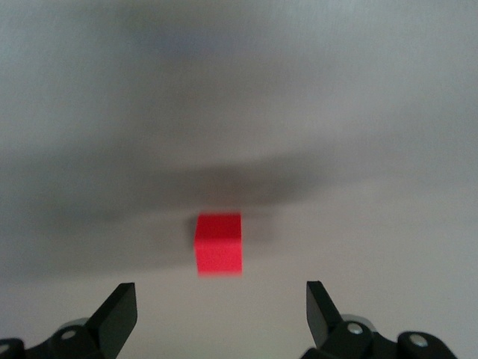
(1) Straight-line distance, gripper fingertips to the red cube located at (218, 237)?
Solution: roughly 6.0 cm
